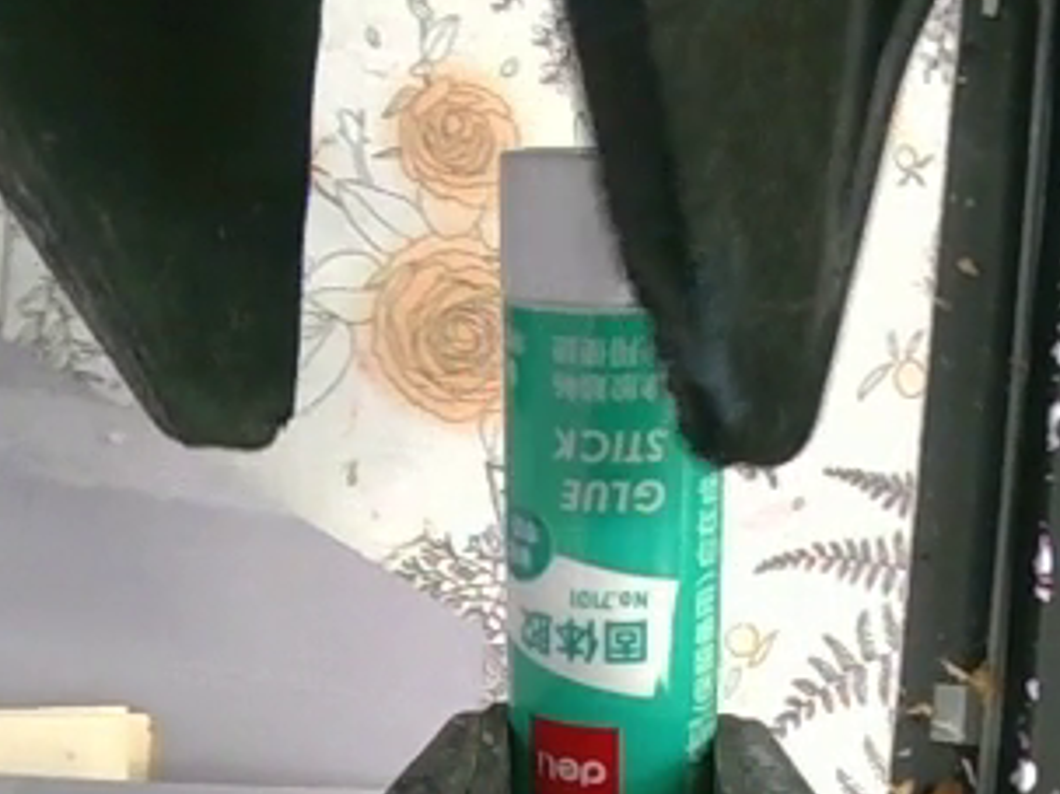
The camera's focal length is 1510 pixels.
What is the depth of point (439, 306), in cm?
32.1
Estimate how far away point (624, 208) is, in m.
0.091
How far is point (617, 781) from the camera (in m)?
0.132
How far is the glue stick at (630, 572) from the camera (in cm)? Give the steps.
Actual size ≈ 1.8 cm
Edges: (509, 574), (719, 571)
Size in pixels = √((719 - 509)² + (574 - 571)²) = 210 px
Distance from the camera = focal length · actual size / size in pixels = 1510 · 1.8 / 210 = 12.9 cm
